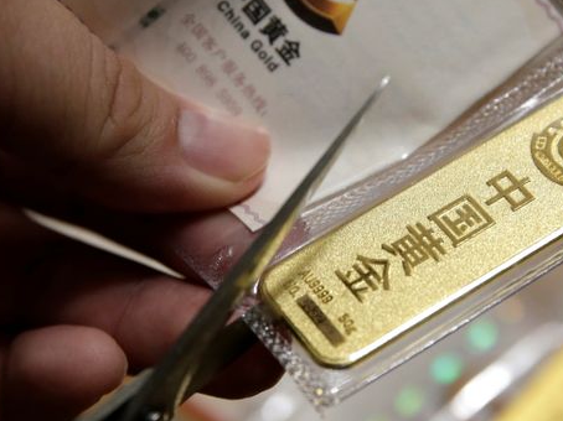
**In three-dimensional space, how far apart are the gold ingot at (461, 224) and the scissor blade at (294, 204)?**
about 1.9 cm

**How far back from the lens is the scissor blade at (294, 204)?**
about 14.8 cm

